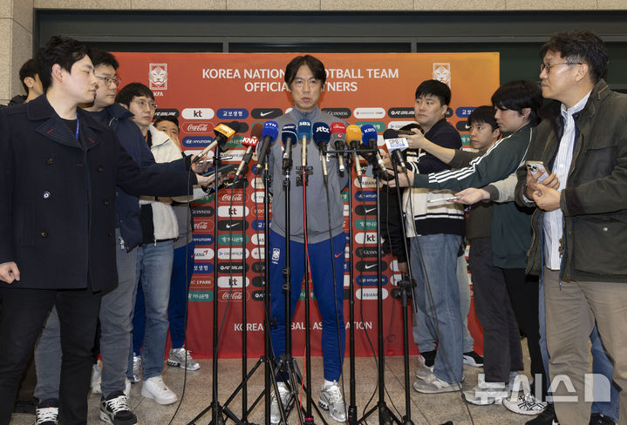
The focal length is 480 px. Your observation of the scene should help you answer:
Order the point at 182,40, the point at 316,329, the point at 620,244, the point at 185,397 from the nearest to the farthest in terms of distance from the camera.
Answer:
the point at 620,244 < the point at 185,397 < the point at 316,329 < the point at 182,40

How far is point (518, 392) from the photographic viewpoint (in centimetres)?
297

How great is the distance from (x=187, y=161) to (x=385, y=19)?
3.43 metres

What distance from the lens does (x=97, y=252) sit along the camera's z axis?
218 cm

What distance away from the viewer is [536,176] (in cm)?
210

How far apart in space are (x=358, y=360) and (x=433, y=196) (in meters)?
1.56

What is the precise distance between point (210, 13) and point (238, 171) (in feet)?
12.3

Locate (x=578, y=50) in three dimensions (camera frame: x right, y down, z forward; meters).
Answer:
(1.14, -0.70, 2.06)

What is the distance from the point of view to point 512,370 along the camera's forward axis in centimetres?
314

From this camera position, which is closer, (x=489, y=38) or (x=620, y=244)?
(x=620, y=244)

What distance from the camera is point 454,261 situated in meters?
3.23

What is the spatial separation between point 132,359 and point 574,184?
112 inches

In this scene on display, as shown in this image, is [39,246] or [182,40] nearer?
[39,246]

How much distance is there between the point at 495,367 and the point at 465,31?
370 cm

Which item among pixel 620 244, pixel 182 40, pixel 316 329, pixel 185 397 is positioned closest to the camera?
pixel 620 244

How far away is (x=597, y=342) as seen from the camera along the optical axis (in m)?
2.45

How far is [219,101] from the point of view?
420 cm

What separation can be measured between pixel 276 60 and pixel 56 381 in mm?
2977

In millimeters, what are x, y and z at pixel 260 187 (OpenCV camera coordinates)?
(-469, -219, 4230)

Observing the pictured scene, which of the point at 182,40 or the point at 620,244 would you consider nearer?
the point at 620,244

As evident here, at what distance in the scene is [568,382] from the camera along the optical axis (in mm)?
2146

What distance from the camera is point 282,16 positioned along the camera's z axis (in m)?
5.12

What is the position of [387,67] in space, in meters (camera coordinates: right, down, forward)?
(0.65, -1.28, 4.23)
